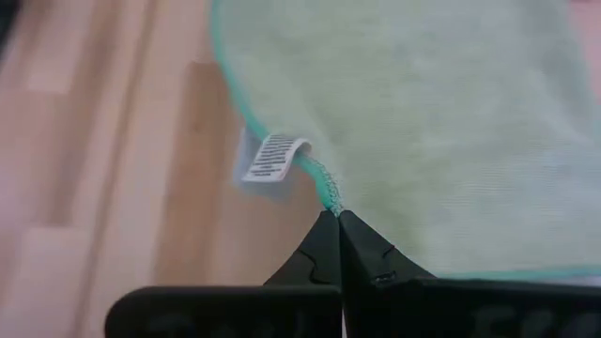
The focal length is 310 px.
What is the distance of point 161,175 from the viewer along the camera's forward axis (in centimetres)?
22.3

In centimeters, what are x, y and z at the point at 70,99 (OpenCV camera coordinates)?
(-18.0, -5.6, 23.5)

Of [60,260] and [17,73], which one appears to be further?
[17,73]

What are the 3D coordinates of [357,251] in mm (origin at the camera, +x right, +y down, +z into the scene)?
(13, 20, 74)

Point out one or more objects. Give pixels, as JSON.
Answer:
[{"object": "white tag", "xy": [272, 157]}]

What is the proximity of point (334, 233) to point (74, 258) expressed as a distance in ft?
0.670

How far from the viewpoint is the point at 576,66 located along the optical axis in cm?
27.2

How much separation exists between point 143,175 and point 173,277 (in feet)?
0.252

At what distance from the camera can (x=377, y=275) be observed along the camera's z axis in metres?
0.062

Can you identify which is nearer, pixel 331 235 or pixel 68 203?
pixel 331 235

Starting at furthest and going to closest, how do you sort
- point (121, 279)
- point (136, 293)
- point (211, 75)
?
point (211, 75), point (121, 279), point (136, 293)

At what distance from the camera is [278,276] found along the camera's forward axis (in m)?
0.063

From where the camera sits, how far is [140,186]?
0.719ft

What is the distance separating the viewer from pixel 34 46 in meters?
0.245

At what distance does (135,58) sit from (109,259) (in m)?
0.159

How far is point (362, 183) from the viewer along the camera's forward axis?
22.6cm

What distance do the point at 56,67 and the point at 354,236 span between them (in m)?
0.282

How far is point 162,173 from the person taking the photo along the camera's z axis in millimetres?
223
